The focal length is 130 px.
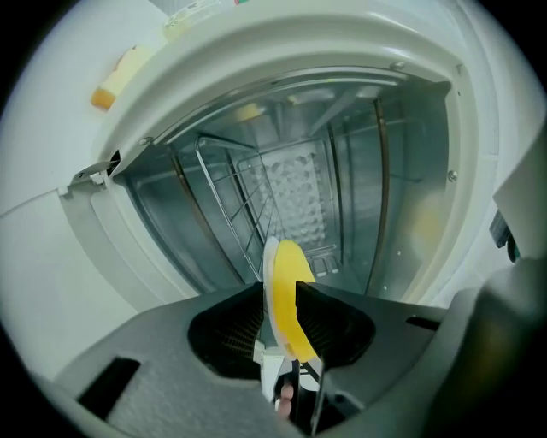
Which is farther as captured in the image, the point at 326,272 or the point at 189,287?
the point at 326,272

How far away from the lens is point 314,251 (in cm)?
36.7

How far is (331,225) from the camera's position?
1.104 feet

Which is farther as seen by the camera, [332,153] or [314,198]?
[314,198]

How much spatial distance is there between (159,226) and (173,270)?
40 millimetres

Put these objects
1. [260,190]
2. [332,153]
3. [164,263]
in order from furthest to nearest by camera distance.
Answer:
[260,190], [332,153], [164,263]

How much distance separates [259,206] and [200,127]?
24.9 centimetres

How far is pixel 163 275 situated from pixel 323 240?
1.177ft

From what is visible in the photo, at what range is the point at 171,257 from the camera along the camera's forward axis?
0.093 meters

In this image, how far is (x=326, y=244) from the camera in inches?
14.22

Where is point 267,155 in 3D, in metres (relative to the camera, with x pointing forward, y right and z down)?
(0.264, -0.021, -0.142)

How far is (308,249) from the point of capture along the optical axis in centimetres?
37.3

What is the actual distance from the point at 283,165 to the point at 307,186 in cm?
7.5

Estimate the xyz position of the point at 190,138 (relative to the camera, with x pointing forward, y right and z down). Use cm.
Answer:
(7.3, -6.2, -5.9)

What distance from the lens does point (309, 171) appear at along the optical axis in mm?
281

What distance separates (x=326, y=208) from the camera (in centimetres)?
31.8

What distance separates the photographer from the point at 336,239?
0.345 metres
